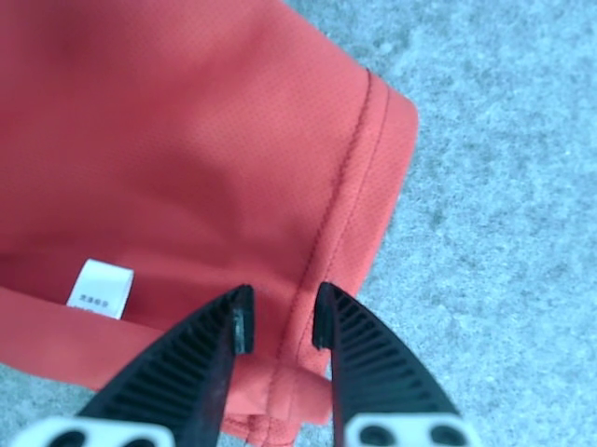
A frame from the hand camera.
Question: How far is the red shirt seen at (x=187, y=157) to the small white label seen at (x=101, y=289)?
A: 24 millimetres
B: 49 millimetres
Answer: B

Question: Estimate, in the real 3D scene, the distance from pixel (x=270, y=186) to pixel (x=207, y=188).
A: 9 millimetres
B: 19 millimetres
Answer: B

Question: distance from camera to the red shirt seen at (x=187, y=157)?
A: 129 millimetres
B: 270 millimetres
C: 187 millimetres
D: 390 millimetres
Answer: A

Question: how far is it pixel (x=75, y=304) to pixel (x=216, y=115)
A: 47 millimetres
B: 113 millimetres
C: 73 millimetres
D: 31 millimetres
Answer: C

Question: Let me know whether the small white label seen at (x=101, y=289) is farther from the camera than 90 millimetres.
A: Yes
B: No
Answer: A

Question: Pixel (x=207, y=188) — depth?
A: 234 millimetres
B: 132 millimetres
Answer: B

